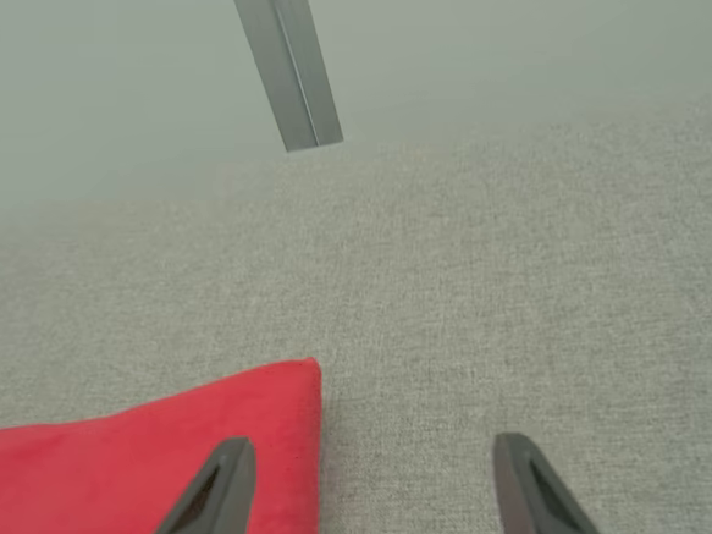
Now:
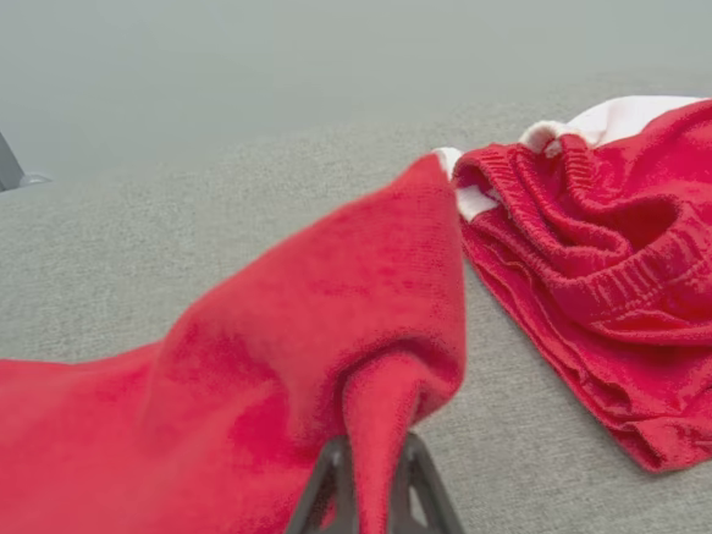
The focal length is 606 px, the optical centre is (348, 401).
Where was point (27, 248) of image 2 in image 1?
[459, 167]
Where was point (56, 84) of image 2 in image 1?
[392, 47]
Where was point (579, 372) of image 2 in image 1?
out of view
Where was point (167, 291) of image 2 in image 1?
[641, 205]
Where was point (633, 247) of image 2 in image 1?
out of view
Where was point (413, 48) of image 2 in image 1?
out of view
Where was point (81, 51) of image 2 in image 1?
[423, 14]
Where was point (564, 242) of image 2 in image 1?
out of view
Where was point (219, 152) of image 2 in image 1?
[636, 87]
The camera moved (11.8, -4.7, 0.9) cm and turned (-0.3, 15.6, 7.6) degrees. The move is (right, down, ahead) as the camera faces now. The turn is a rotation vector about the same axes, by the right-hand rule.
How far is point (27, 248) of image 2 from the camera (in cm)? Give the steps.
In image 1: (459, 167)
Lens distortion: small
Without the rotation = (459, 167) rotated by (0.3, -15.6, -7.6) degrees = (261, 163)
Shift in x = 261 - 27 = 234 px
Pixels from centre = 261 - 348 = -87 px
Depth = (focal length * move right - pixels from centre * move ahead) / shift = (606 * 11.8 - (-87) * 0.9) / 234 = (7150.8 - (-78.3)) / 234 = 7229.1 / 234 = 30.9 cm
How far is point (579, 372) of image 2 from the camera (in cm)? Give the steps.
In image 1: out of view, so can't triangulate
Estimated depth ~ 20.2 cm
